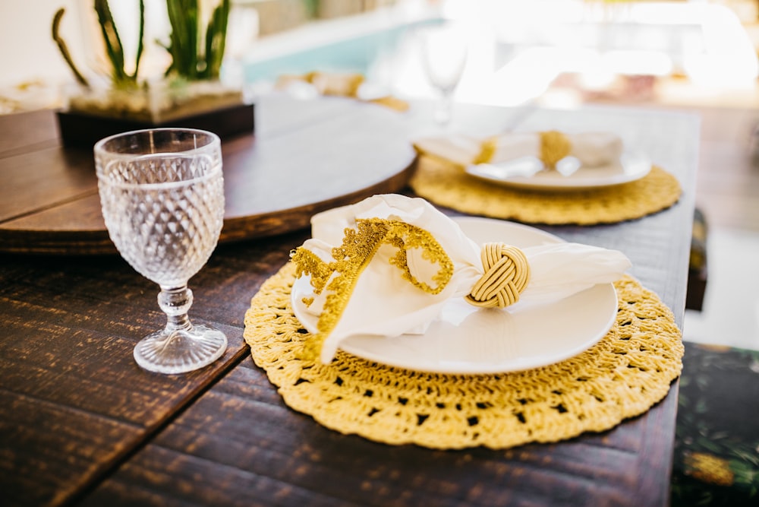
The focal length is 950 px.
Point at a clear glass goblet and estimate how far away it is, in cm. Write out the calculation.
Pixel: (165, 229)
Endpoints: (153, 131), (183, 370)
Size in the image = √((183 − 153)² + (370 − 131)²) = 241 px
Real size ≈ 18.5 cm
Depth = focal length × real size / size in the image = 950 × 18.5 / 241 = 72.9 cm
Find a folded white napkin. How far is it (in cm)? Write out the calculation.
Pixel: (426, 261)
Endpoints: (299, 274), (629, 263)
Size in the image = √((629 − 299)² + (274 − 263)²) = 330 px
Real size ≈ 26.3 cm
Depth = focal length × real size / size in the image = 950 × 26.3 / 330 = 75.7 cm
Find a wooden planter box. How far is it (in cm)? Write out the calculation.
Pixel: (152, 113)
Endpoints: (57, 116), (253, 109)
Size in the image = √((253 − 57)² + (116 − 109)²) = 196 px
Real size ≈ 26.3 cm
Depth = focal length × real size / size in the image = 950 × 26.3 / 196 = 127.5 cm
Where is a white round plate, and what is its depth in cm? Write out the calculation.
Pixel: (489, 326)
Endpoints: (310, 331), (615, 308)
Size in the image = √((615 − 310)² + (331 − 308)²) = 306 px
Real size ≈ 23.7 cm
Depth = focal length × real size / size in the image = 950 × 23.7 / 306 = 73.6 cm
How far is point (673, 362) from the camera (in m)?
0.731
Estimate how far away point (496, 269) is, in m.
0.761
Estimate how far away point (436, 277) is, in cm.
73.4
